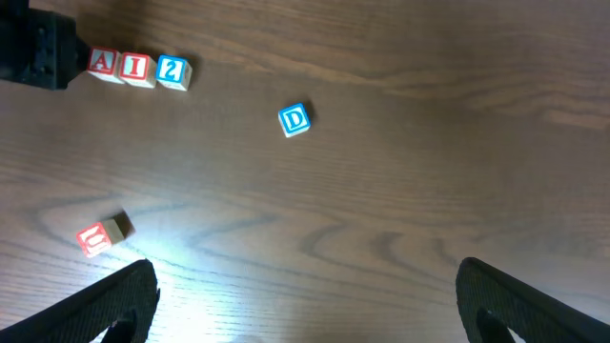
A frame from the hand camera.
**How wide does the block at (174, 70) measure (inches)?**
1.4 in

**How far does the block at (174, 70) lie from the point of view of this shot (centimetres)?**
35.2 cm

